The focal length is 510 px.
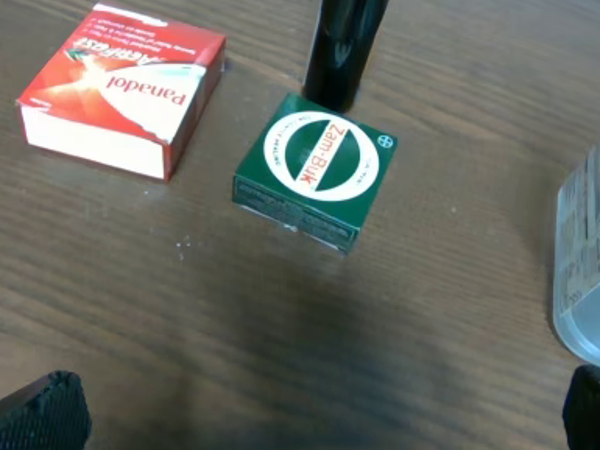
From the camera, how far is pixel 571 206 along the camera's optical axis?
253 millimetres

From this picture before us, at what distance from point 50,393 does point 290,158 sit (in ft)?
0.55

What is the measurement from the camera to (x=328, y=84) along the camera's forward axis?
273 mm

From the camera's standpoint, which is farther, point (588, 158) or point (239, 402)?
point (588, 158)

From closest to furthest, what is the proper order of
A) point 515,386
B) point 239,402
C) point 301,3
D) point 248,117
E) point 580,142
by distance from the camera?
point 239,402
point 515,386
point 248,117
point 580,142
point 301,3

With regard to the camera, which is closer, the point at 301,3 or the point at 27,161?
the point at 27,161

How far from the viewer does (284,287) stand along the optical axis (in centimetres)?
22.7

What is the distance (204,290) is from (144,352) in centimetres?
3.5

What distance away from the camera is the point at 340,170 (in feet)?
0.78

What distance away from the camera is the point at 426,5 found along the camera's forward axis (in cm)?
37.9

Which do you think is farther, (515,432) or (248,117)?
(248,117)

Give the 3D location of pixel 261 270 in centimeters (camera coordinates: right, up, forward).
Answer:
(-1.7, -2.0, 23.0)

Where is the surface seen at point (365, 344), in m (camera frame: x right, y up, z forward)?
(0.028, -0.052, 0.218)

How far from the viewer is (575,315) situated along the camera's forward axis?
21.3 centimetres

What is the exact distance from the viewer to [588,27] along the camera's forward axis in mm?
405

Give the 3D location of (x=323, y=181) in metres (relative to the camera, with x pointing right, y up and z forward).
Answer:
(0.011, 0.020, 0.233)

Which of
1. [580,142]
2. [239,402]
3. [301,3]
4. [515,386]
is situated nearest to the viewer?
[239,402]

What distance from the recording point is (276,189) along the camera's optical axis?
0.749 feet

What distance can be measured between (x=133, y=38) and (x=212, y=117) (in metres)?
0.06

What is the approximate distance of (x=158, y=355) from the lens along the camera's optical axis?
0.662ft

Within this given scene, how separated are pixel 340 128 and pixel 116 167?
112mm

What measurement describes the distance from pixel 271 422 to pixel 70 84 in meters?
0.17

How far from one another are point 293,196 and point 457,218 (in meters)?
0.10
